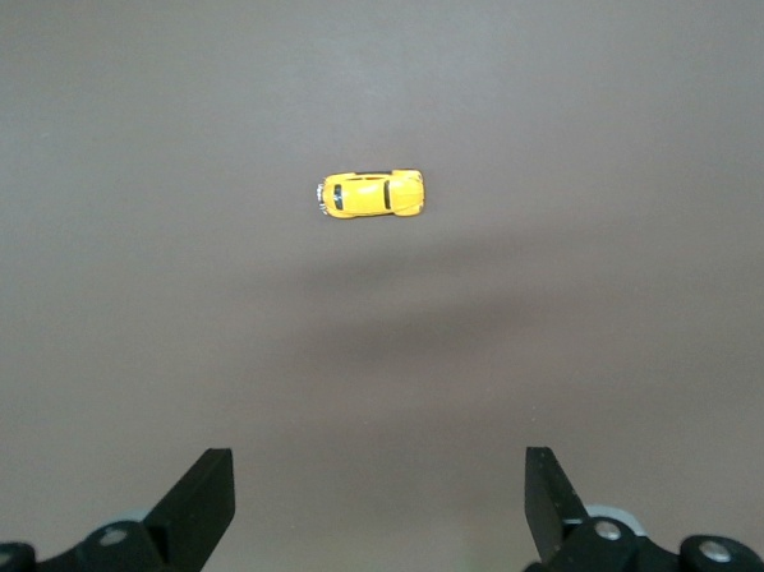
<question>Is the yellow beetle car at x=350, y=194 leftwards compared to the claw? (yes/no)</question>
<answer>yes</answer>
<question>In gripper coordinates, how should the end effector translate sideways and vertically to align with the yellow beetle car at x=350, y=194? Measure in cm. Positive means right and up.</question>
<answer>[-5.3, 11.0]</answer>
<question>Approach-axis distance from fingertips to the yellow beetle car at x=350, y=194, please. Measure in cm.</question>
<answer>34.9</answer>
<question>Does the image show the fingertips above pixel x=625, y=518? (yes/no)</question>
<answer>yes</answer>
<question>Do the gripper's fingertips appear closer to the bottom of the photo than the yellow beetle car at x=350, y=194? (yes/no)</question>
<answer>yes</answer>
